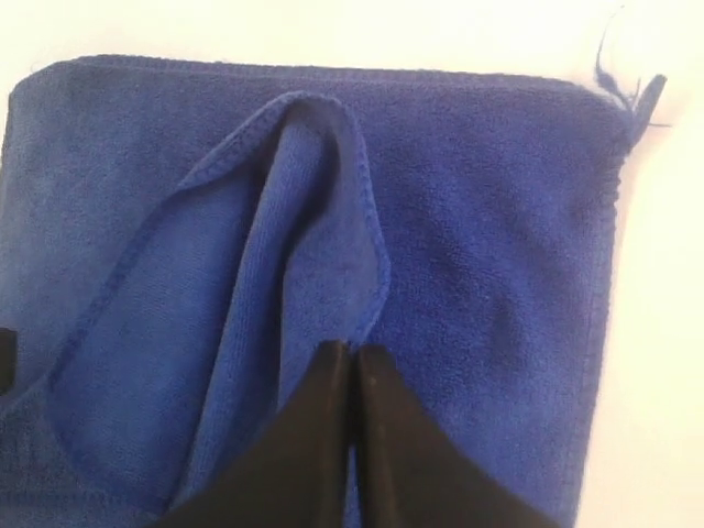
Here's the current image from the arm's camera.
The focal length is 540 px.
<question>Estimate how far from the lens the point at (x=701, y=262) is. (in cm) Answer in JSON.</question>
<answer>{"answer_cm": 17}</answer>
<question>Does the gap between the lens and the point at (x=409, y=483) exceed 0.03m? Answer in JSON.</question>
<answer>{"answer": true}</answer>
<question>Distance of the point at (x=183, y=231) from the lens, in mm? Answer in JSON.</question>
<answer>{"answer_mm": 228}</answer>
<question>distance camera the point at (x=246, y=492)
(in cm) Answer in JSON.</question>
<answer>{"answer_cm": 6}</answer>
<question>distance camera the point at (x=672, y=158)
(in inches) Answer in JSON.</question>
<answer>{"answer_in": 7}</answer>
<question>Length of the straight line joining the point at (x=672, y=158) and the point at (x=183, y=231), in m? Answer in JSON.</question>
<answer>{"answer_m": 0.18}</answer>
